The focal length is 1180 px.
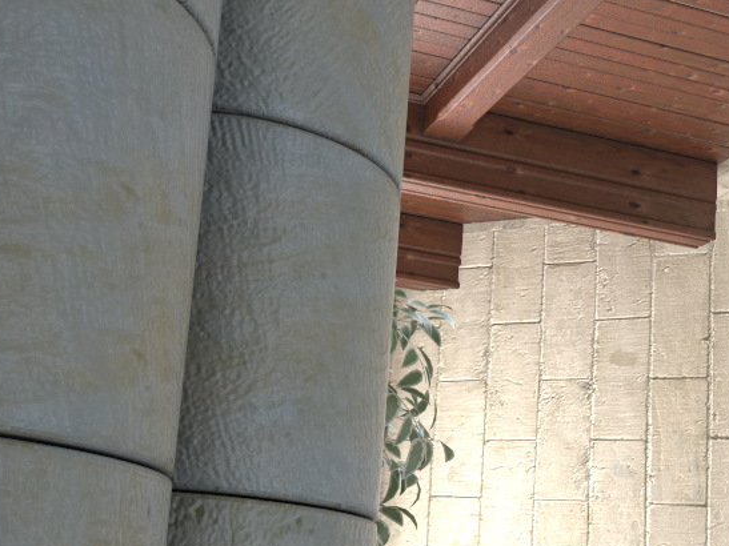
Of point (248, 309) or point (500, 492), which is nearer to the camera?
point (248, 309)

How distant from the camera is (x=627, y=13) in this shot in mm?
4615

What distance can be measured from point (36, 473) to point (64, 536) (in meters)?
0.03

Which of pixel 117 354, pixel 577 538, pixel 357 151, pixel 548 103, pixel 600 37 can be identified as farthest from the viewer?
pixel 577 538

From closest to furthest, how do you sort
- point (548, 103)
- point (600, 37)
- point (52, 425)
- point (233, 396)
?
point (52, 425) → point (233, 396) → point (600, 37) → point (548, 103)

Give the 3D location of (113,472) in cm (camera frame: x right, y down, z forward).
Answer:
(-11, 9, 53)

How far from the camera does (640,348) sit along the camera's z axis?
6318mm

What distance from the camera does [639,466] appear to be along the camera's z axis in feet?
20.1

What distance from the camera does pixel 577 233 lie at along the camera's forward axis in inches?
263

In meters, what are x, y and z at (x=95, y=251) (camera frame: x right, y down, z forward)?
(-0.12, -0.01, 0.54)

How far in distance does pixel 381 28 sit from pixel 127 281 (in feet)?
1.09

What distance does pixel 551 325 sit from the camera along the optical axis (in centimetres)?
660

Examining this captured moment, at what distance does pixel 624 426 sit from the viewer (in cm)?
623

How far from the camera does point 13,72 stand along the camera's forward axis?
0.53 m

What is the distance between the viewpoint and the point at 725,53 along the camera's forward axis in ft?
15.9

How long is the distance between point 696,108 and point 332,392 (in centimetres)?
491

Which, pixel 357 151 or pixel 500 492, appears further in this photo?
pixel 500 492

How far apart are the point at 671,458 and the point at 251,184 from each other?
18.7 ft

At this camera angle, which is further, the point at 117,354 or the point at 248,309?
the point at 248,309

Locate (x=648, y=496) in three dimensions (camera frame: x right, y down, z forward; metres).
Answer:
(1.49, 1.17, 6.06)

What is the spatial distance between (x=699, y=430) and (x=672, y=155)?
1429 millimetres

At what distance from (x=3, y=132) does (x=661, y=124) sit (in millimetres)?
5260

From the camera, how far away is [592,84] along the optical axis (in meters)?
5.19
